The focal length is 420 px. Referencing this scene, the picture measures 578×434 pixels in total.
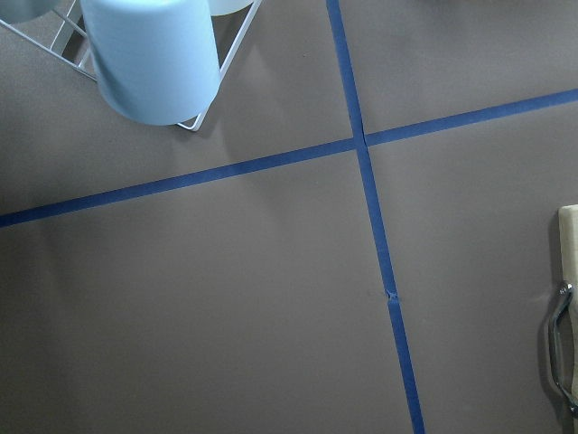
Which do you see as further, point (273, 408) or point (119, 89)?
point (273, 408)

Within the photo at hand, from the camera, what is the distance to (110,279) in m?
0.357

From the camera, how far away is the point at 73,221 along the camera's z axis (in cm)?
35.4

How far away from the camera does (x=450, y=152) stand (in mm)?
348

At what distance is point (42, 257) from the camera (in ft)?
1.169

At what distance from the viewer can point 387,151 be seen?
34.8 centimetres

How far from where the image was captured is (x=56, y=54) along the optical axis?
1.093 ft

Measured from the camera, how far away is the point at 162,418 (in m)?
0.365

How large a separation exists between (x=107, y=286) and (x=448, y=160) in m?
0.306

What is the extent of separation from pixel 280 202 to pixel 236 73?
0.111 m

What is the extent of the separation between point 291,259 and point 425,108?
0.548 feet

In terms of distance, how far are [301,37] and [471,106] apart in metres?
0.151

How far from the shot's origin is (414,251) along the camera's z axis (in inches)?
13.93

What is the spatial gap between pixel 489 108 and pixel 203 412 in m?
0.352

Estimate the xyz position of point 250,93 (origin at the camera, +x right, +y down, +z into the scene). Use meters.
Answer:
(-0.032, -0.103, 0.346)

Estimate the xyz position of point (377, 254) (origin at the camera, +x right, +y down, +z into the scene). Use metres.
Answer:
(0.074, 0.030, 0.354)

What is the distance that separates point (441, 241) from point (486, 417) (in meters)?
0.159

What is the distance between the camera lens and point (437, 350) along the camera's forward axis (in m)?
0.359

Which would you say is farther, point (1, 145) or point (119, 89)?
point (1, 145)

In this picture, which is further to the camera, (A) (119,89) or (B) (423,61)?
(B) (423,61)

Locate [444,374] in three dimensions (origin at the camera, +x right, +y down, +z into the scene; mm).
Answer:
(133, 133, 361)
